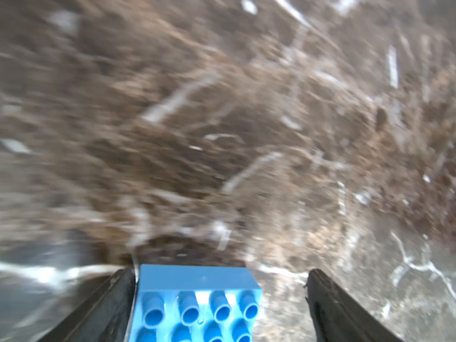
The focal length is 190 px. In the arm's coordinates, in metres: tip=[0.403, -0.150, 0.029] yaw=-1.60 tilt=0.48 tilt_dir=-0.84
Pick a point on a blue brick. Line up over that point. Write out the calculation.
Blue brick: pixel (195, 301)
Spot straight below the gripper: (210, 265)
Error right in the image ≈ -0.012 m
Error up in the image ≈ -0.004 m
Image right, in the arm's axes = (cos(yaw), sin(yaw)) = (cos(-1.60), sin(-1.60)) = (-0.029, -1.000)
Image up, in the arm's axes = (-sin(yaw), cos(yaw)) = (1.000, -0.029)
Move = error right × image right + error up × image up = -0.012 × (-0.029, -1.000) + (-0.004) × (1.000, -0.029) = (-0.004, 0.012) m
Target = tip + move = (0.403, -0.150) + (-0.004, 0.012) = (0.399, -0.138) m
Length of the move = √((-0.004)² + 0.012²) = 0.013 m
Lined up before the move (within 0.02 m)? 0.013 < 0.02, so yes
